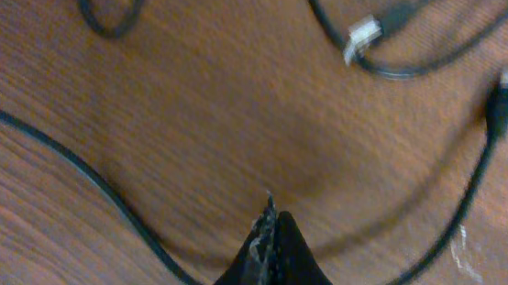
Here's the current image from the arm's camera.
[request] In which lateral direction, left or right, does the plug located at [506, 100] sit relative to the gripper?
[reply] Right.
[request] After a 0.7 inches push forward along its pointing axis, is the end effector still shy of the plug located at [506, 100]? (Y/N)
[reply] Y.
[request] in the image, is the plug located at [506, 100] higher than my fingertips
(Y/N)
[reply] Y.
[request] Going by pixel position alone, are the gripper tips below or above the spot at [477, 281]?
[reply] Above.
